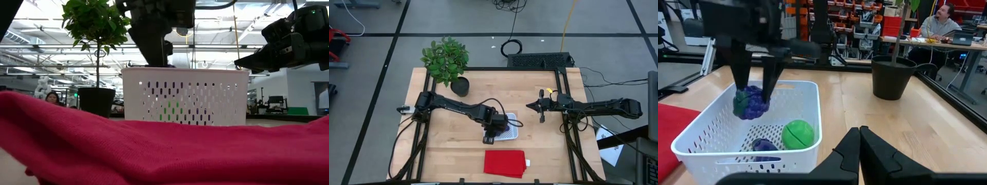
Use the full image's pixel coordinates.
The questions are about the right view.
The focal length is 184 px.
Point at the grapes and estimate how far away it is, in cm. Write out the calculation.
Location: (751, 102)
Edges: (751, 86), (751, 119)
Apparent size = 119 - 86 = 33 px
Physical size: about 4.9 cm
Depth = focal length * physical size / apparent size = 184 * 4.9 / 33 = 27.3 cm
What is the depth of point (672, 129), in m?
0.297
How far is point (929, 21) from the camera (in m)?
2.301
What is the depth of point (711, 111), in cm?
23.8
